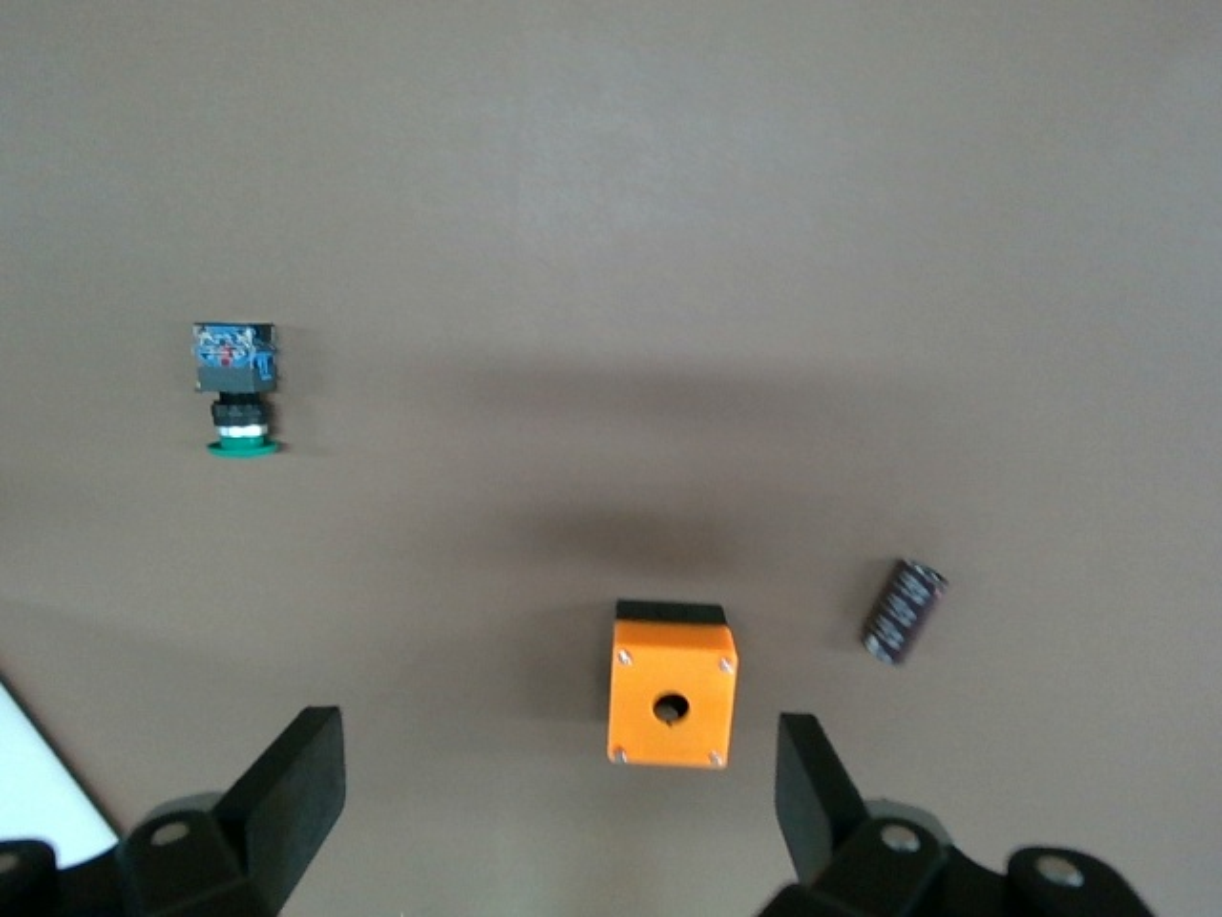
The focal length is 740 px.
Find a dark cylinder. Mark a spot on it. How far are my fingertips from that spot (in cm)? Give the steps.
Where the fingertips would meet: pixel (567, 730), depth: about 16.4 cm
Dark cylinder: pixel (913, 587), depth: about 46.0 cm
Ahead = object depth - fingertip depth = 46.0 - 16.4 = 29.6 cm
Right of the fingertips: about 19.7 cm
Down from the fingertips: about 1.9 cm
Straight-line distance = sqrt(ahead^2 + right^2 + down^2) = sqrt(29.6^2 + 19.7^2 + 1.9^2) = 35.6 cm
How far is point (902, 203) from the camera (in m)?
0.417
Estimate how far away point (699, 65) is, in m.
0.400
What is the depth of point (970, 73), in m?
0.398
